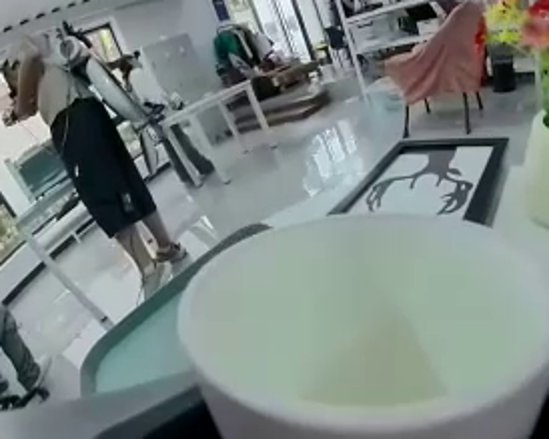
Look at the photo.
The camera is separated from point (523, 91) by 6.4 feet.
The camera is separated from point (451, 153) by 1.0 feet.
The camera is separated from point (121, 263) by 8.4 feet.
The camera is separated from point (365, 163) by 6.7 feet.
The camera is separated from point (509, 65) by 6.4 feet.
